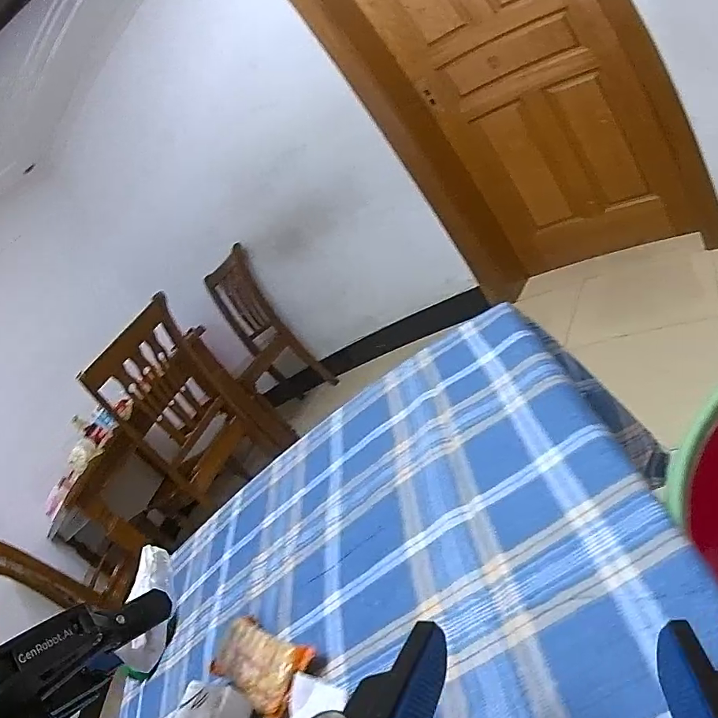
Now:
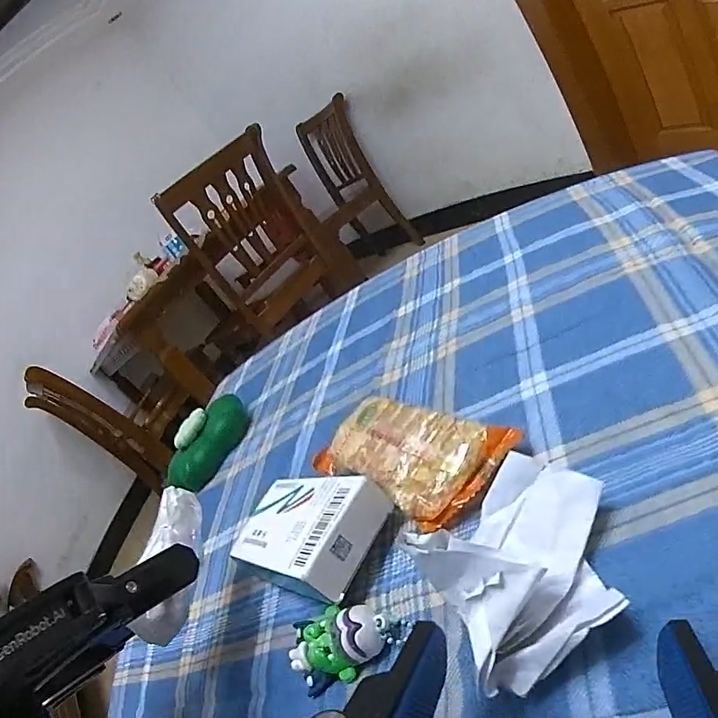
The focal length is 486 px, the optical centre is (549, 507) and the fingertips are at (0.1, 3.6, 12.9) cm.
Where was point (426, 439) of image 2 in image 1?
[263, 657]
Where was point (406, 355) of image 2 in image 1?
[266, 569]
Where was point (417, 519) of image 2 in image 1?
[265, 715]
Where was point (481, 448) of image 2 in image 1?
[293, 663]
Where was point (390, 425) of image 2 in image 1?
[244, 645]
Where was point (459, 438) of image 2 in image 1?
[280, 656]
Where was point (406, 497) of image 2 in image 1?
[257, 699]
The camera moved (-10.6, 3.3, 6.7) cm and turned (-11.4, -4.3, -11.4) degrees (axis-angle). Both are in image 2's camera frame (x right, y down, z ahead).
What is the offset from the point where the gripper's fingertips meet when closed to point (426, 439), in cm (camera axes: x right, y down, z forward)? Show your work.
Match in image 1: (263, 657)
Lens distortion: too large to triangulate
Depth by eye ≈ 18.9 cm
Right of the camera = (x − centre x) × depth / focal length = (426 − 549) × 18.9 / 486 = -4.8 cm
Down from the camera = (y − centre y) × depth / focal length = (439 − 507) × 18.9 / 486 = -2.6 cm
From the fingertips = (right, down, depth) − fingertips = (-4.8, -2.6, 18.9) − (0.1, 3.6, 12.9) = (-4.9, -6.2, 6.0) cm
Between the fingers? no
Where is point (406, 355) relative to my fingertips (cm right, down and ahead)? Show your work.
Match in image 1: (266, 569)
Lens distortion: too large to triangulate
Depth by eye ≈ 27.8 cm
Right of the camera ≈ -8.8 cm
Down from the camera ≈ -9.4 cm
From the fingertips = (right, down, depth) − fingertips = (-8.8, -9.4, 27.8) − (0.1, 3.6, 12.9) = (-8.9, -13.0, 14.9) cm
Between the fingers? no
